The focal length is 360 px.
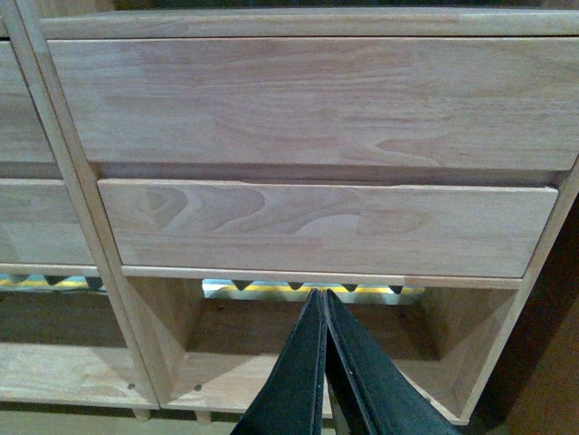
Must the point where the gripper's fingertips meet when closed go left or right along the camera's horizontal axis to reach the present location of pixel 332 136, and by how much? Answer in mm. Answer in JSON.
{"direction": "right", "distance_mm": 38}

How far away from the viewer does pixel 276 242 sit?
0.467m

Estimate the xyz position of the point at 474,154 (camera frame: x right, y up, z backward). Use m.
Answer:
(0.200, 0.072, -0.386)

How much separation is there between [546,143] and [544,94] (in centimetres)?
5.4

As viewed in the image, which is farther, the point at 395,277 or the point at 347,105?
the point at 395,277

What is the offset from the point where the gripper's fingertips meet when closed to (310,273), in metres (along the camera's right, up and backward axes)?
(0.021, -0.047, -0.389)

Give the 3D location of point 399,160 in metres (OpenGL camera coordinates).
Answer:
(0.121, 0.067, -0.395)

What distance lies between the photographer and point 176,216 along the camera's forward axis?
1.493ft

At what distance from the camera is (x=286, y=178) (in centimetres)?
42.7

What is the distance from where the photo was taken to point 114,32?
1.128ft

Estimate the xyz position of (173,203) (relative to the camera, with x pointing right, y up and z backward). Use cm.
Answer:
(-14.4, 2.2, -44.5)

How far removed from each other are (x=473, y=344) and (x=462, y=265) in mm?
224

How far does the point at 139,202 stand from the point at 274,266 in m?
0.191

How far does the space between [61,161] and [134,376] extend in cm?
48.6

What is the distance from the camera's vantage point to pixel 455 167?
0.396 metres

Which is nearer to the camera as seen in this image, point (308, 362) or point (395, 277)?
point (308, 362)

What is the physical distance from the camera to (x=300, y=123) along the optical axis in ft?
1.243

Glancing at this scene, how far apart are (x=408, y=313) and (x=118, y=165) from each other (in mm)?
710

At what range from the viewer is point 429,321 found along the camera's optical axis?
81.8cm

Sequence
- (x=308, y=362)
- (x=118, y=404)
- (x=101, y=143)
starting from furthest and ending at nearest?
(x=118, y=404) → (x=101, y=143) → (x=308, y=362)

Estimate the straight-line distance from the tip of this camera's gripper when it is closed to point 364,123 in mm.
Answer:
309

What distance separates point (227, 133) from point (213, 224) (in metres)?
0.123

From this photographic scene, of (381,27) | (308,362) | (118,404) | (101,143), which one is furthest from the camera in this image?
(118,404)

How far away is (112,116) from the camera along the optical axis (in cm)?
38.8

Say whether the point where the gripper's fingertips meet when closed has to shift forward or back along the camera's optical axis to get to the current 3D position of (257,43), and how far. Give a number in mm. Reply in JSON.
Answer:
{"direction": "forward", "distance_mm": 238}

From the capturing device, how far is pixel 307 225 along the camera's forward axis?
0.450m
